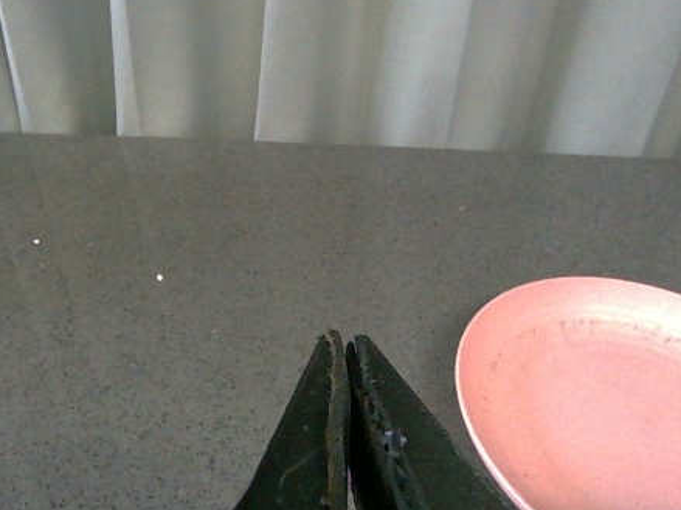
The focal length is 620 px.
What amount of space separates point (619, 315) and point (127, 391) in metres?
0.341

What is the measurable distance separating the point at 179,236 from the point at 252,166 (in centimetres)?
14.4

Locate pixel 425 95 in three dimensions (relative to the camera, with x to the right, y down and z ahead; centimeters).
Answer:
(8.7, -16.6, 64.5)

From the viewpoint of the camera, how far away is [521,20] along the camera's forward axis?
605 millimetres

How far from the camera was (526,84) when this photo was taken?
2.154 ft

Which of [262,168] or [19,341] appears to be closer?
[19,341]

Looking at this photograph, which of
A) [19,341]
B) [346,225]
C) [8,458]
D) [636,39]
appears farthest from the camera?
[636,39]

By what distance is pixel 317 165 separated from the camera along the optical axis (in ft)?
2.130

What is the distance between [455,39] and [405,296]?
279 millimetres

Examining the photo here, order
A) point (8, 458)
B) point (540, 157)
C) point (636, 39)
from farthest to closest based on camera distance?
point (540, 157) > point (636, 39) > point (8, 458)

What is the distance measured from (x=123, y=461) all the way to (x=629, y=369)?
0.322 m

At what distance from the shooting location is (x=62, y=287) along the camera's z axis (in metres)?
0.462

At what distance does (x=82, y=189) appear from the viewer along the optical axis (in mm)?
586

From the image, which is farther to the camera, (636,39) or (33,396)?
(636,39)

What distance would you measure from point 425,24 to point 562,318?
0.314 meters

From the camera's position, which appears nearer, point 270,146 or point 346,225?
point 346,225

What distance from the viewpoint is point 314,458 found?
71 millimetres

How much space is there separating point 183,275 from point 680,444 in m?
0.348

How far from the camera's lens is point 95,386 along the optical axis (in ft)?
1.262

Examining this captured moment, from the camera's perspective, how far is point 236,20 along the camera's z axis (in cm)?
61.3

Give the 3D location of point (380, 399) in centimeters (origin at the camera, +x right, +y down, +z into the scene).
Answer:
(0.5, 1.9, 8.3)

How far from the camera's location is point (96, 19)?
2.006ft

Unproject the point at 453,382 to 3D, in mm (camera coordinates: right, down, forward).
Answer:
(71, 81, 406)
